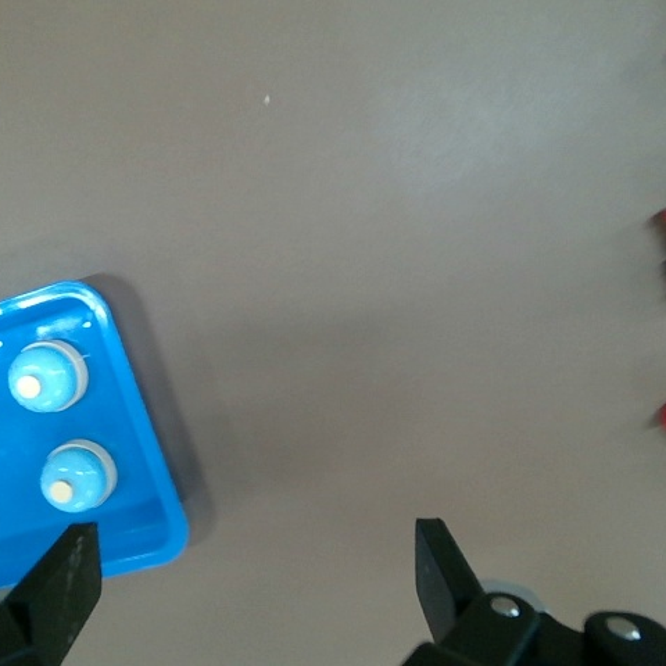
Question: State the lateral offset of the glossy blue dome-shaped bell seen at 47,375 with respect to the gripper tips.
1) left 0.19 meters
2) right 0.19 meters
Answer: 1

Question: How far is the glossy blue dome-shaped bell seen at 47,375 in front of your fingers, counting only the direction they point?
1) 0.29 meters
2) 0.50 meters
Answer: 1

